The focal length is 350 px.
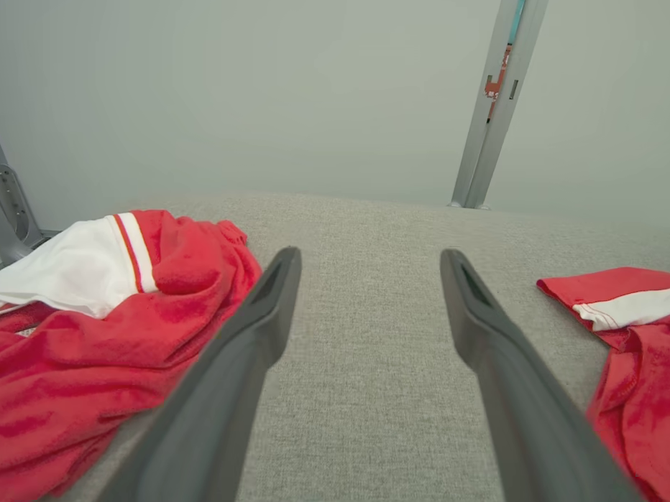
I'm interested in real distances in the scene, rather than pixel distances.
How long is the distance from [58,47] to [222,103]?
12.02 inches

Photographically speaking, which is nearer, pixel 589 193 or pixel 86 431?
pixel 86 431

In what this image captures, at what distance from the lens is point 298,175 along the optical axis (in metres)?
0.748

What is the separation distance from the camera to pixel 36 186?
80.3cm

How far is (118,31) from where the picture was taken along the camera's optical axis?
24.32 inches

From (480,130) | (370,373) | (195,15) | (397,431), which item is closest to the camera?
(397,431)

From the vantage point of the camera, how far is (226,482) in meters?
0.063

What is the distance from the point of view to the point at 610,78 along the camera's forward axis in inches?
23.41

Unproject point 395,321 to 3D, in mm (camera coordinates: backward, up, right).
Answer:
(-261, -53, 45)

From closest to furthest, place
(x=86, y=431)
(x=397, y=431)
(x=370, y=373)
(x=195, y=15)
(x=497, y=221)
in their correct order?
(x=86, y=431) → (x=397, y=431) → (x=370, y=373) → (x=497, y=221) → (x=195, y=15)

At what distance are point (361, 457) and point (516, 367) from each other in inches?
5.89

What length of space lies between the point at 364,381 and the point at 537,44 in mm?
666

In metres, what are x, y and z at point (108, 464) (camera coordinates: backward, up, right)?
(-0.180, -0.107, -0.113)

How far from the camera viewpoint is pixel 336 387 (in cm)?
21.7

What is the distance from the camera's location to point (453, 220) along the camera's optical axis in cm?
40.8

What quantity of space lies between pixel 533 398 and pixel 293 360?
0.188 m

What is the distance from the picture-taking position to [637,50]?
22.23 inches

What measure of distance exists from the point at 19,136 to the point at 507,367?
0.998m

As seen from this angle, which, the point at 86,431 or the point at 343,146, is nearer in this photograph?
the point at 86,431

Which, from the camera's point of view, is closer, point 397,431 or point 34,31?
point 397,431

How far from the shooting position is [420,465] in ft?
0.599

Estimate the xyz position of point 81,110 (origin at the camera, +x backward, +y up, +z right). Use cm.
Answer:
(-70.1, 27.8, -49.9)

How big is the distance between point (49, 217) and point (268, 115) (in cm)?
59.7
